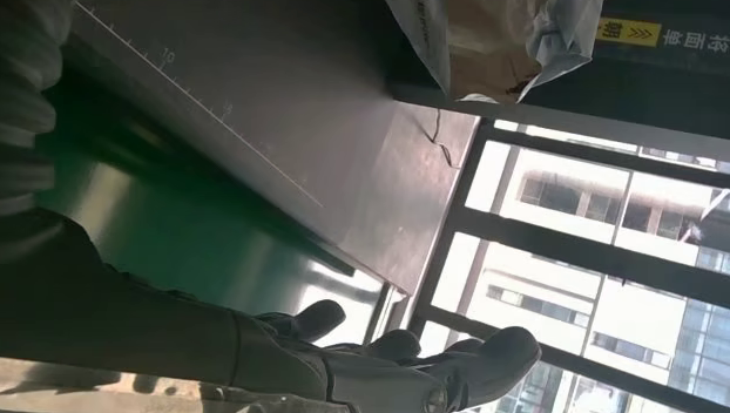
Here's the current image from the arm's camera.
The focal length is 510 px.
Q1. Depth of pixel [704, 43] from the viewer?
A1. approximately 308 mm

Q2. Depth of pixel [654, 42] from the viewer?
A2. approximately 320 mm

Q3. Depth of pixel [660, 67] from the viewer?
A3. approximately 317 mm

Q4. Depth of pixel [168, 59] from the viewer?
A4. approximately 213 mm

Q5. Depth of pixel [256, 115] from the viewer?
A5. approximately 271 mm

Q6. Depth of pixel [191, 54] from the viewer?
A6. approximately 222 mm

